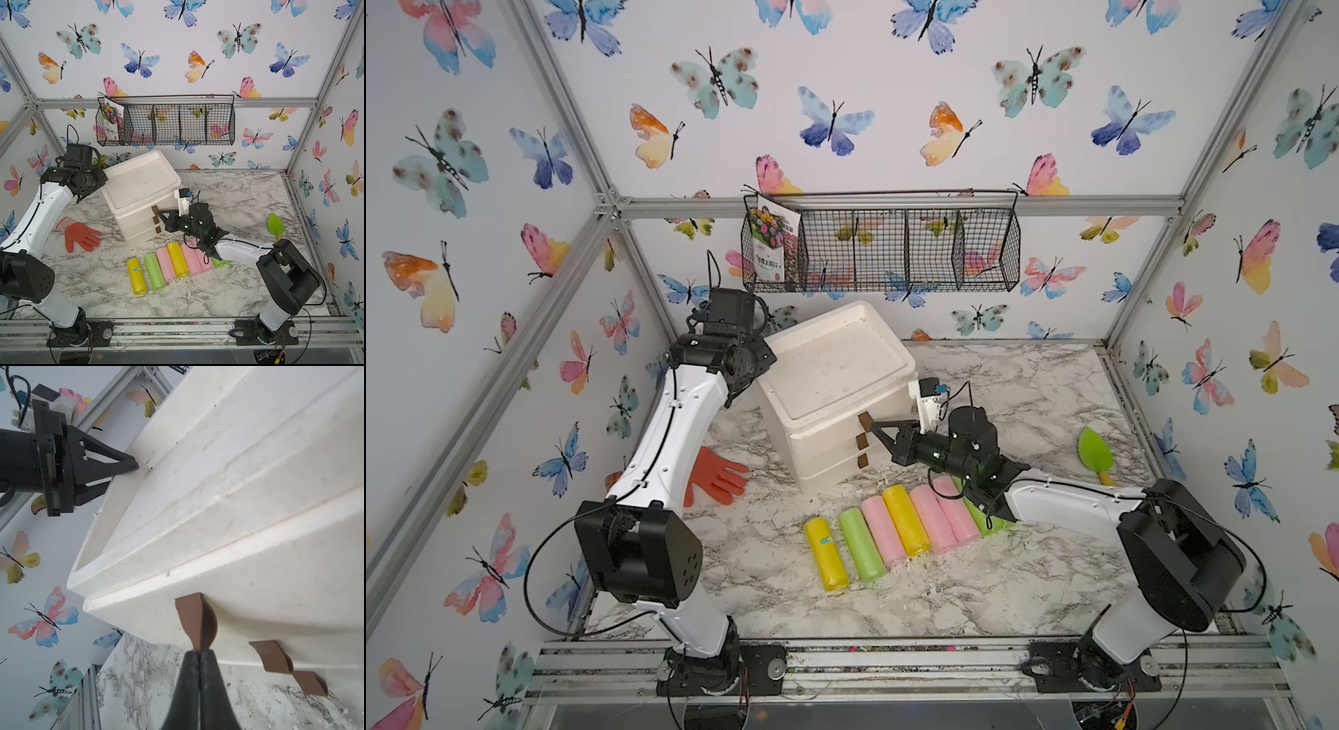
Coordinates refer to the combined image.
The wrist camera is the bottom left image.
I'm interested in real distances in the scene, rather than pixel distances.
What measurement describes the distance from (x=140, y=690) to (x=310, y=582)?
44.8 cm

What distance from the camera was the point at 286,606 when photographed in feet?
0.308

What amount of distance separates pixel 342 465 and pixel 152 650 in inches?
18.97

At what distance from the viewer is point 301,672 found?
7.24 inches

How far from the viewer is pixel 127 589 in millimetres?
138

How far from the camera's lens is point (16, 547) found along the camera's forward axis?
52.2 centimetres

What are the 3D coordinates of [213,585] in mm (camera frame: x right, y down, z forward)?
(15, 17, 96)

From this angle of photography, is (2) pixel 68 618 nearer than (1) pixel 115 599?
No

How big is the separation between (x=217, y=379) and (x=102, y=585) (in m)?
0.204

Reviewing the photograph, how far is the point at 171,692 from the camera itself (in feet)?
1.168

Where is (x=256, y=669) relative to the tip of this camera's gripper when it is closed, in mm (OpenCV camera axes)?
(96, 104, 177)

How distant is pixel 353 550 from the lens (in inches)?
2.38

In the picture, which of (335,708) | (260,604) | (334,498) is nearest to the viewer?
(334,498)

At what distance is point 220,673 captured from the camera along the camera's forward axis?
76 millimetres

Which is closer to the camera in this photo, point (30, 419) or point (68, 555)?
point (30, 419)

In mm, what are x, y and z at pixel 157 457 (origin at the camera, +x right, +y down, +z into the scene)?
(-31, -106, 259)

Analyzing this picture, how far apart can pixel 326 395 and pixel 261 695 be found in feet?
0.974

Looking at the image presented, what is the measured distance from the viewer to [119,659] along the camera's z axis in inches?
21.07

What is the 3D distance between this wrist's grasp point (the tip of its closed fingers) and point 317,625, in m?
0.064

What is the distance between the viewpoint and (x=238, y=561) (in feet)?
0.259

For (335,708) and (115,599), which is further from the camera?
(335,708)

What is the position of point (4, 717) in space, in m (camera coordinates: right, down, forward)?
(-0.438, 0.392, 0.534)

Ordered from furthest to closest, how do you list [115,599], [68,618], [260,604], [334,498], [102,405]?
[68,618] > [102,405] > [115,599] > [260,604] > [334,498]

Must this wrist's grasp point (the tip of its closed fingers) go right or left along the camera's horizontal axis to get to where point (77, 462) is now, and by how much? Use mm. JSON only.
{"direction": "left", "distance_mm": 114}

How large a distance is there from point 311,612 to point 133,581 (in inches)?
3.90

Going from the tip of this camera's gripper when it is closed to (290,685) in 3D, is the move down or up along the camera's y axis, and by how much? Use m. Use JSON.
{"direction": "down", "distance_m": 0.102}

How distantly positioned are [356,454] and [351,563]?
0.110 feet
